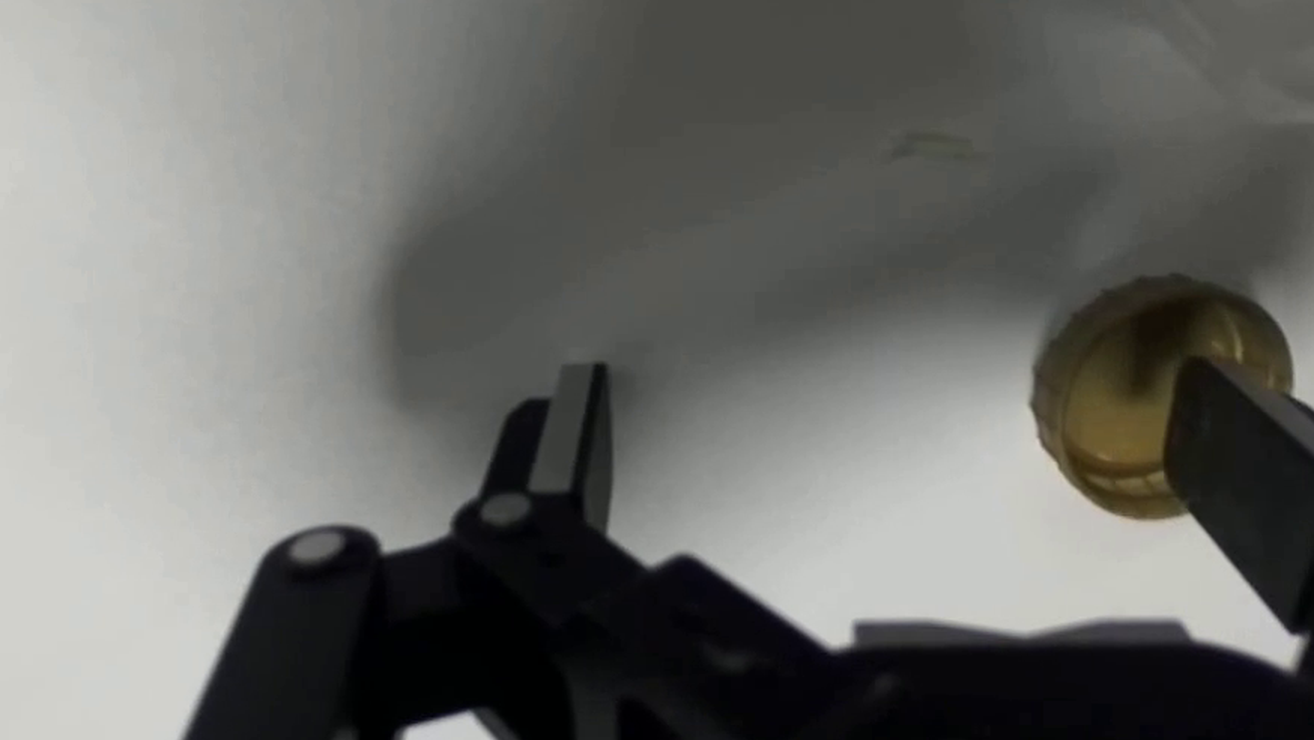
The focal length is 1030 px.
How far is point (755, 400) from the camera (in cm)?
16.0
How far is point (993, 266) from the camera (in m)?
0.159
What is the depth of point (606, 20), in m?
0.139
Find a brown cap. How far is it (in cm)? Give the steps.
Position in the image: (1111, 402)
Opposite edges: (1068, 480), (1233, 291)
Size in the image = sqrt((1233 - 1068)^2 + (480 - 291)^2) = 251 px
True size ≈ 4.0 cm
Depth = focal length * true size / size in the image = 1030 * 4.0 / 251 = 16.4 cm
